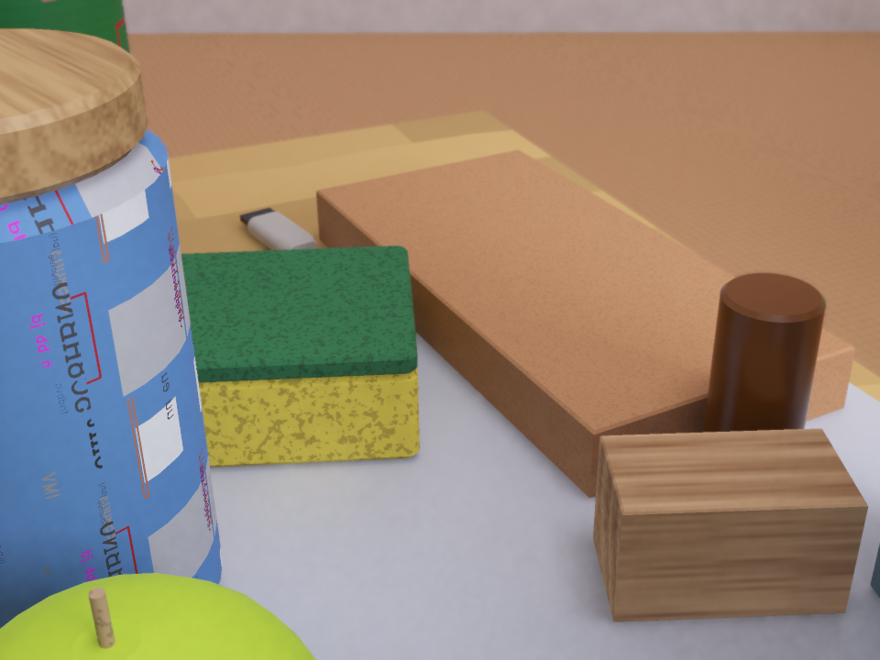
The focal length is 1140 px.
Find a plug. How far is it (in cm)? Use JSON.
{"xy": [277, 230], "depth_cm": 46.1}
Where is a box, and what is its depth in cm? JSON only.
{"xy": [555, 302], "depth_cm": 36.8}
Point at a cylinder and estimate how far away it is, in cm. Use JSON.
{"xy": [764, 354], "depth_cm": 28.3}
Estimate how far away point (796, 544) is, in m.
0.26
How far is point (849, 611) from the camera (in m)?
0.28
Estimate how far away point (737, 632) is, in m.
0.27
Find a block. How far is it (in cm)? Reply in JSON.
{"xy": [725, 524], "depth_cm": 25.9}
